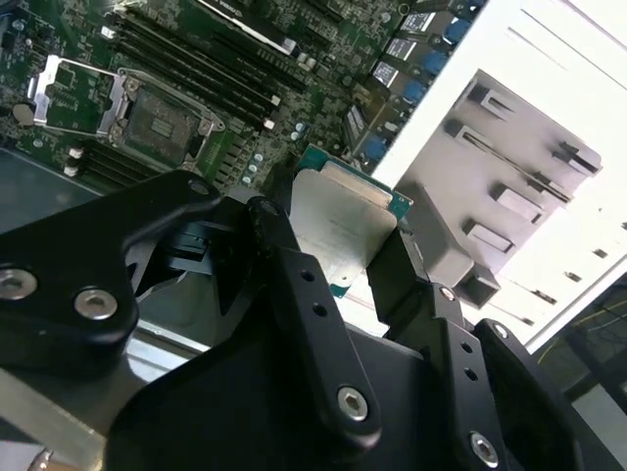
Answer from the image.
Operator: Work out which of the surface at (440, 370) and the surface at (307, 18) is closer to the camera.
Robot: The surface at (440, 370).
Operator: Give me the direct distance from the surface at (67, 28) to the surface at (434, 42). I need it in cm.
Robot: 30.0 cm.
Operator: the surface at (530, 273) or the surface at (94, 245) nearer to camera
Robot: The surface at (94, 245).
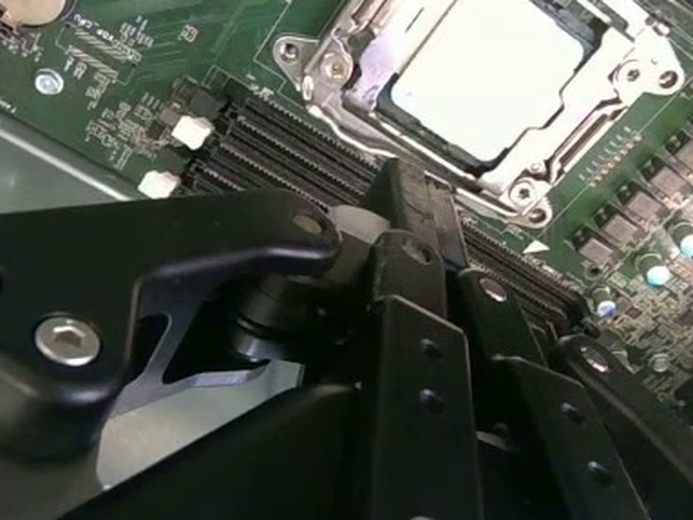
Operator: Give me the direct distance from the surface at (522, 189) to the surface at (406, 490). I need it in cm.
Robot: 16.5 cm.
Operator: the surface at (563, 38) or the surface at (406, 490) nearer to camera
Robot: The surface at (406, 490).
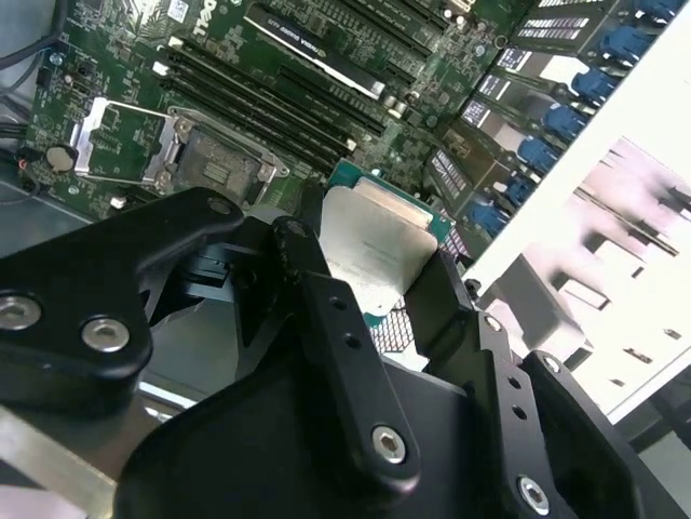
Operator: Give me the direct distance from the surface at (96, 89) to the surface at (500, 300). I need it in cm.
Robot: 36.9 cm.
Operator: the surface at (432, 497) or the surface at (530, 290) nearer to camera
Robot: The surface at (432, 497).
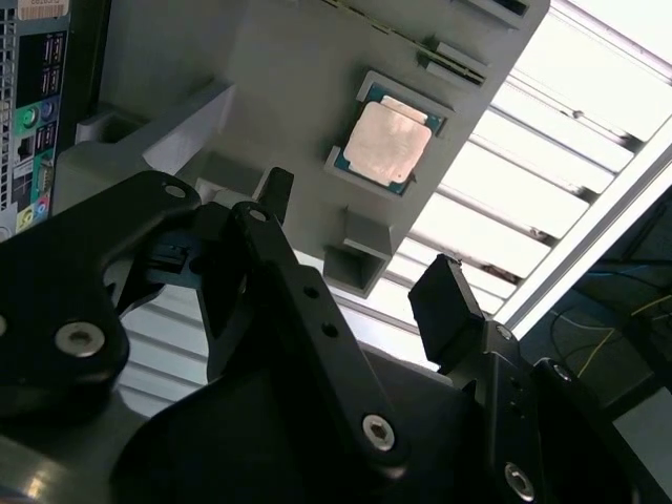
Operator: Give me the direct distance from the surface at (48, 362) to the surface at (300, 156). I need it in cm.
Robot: 22.7 cm.
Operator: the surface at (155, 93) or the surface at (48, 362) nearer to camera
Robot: The surface at (48, 362).
